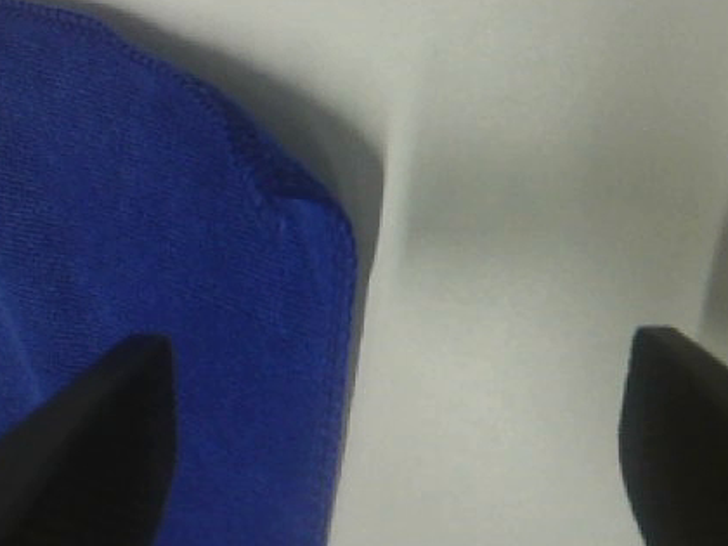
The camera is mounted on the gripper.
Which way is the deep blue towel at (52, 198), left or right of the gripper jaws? Should be left.
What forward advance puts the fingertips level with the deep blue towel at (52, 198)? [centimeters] Estimated 8.5 centimeters.
